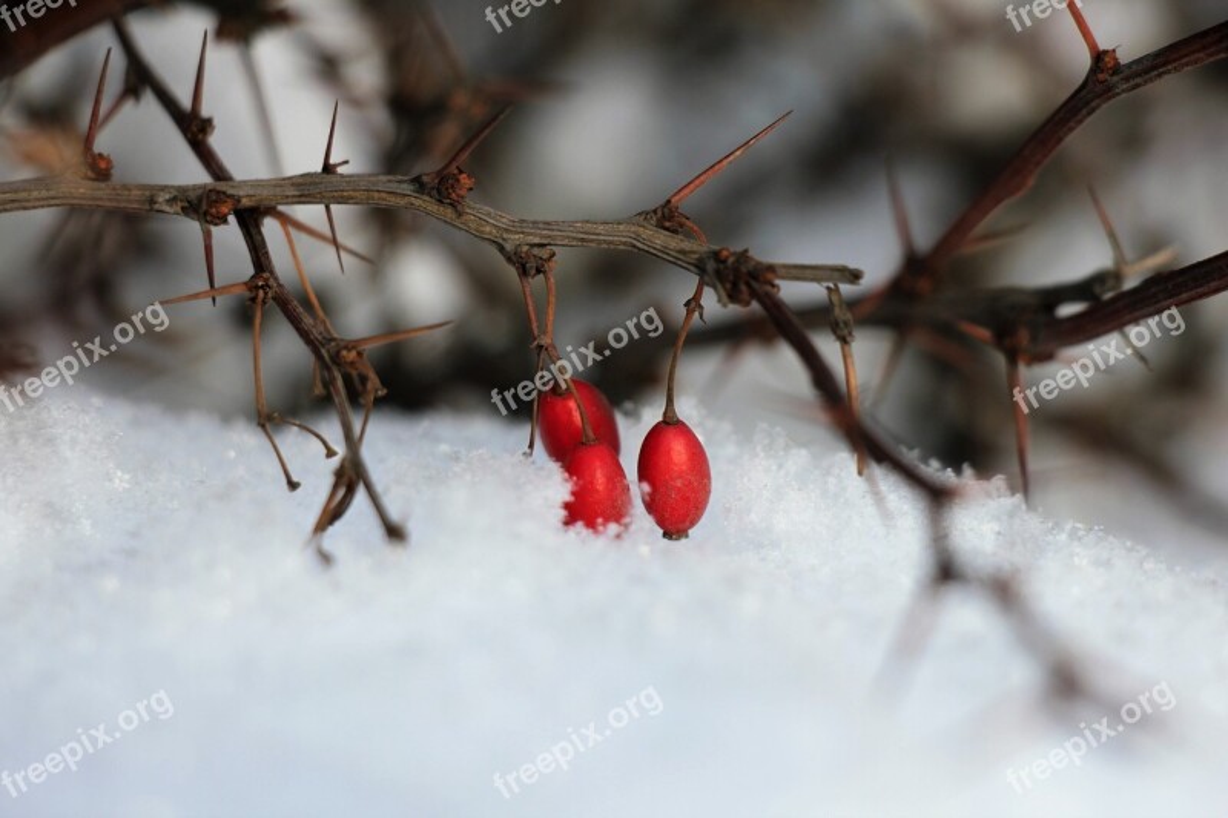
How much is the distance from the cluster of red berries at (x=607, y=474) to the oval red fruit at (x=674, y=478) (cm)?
Roughly 0.6 cm

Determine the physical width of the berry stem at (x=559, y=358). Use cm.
Roughly 0.1 cm

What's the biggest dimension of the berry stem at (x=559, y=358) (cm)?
Roughly 1.5 cm

